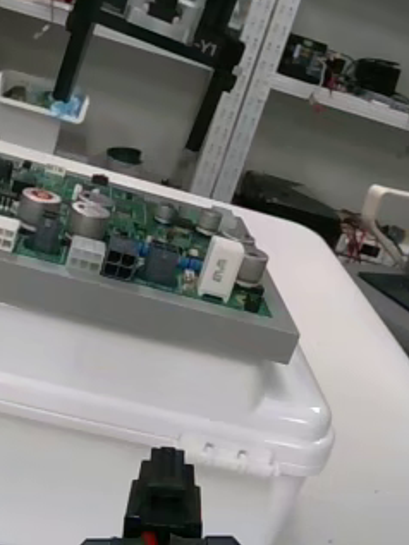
Query: The black plug at (x=162, y=501) or the spot at (x=258, y=279), farther from camera?
(A) the black plug at (x=162, y=501)
(B) the spot at (x=258, y=279)
Result: (B)
Query: Give the depth of the spot at (x=227, y=513) relative to the camera.
(A) 0.98m
(B) 0.32m
(C) 0.56m
Result: (B)
Query: What's the distance from my viewpoint to the spot at (x=24, y=485)?
(A) 0.31m
(B) 0.75m
(C) 0.48m
(D) 1.17m
Result: (A)
Query: The spot at (x=131, y=157) — depth?
(A) 6.35m
(B) 4.26m
(C) 2.85m
Result: (C)
Query: Is distance camera to the spot at (x=299, y=54) smaller than 6m?
(A) Yes
(B) No
Result: (A)
